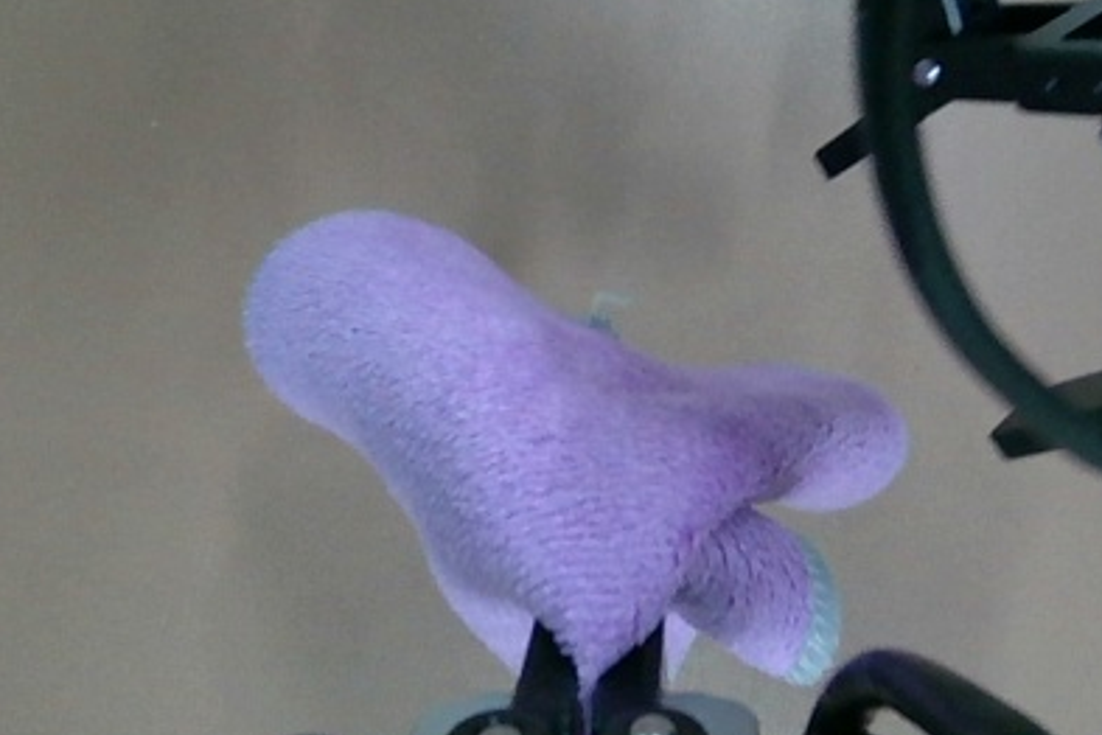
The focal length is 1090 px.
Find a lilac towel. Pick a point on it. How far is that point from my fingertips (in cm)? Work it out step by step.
Where the fingertips would meet: pixel (602, 638), depth ≈ 16.4 cm
Lilac towel: pixel (584, 478), depth ≈ 14.7 cm
Ahead = object depth − fingertip depth = 14.7 − 16.4 = -1.7 cm
Right of the fingertips ≈ -0.1 cm
Down from the fingertips ≈ -2.8 cm
Distance = √(ahead² + right² + down²) = √((-1.7)² + (-0.1)² + (-2.8)²) = 3.3 cm
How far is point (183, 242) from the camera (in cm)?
43.4
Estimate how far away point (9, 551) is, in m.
0.419
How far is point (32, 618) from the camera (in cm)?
41.8
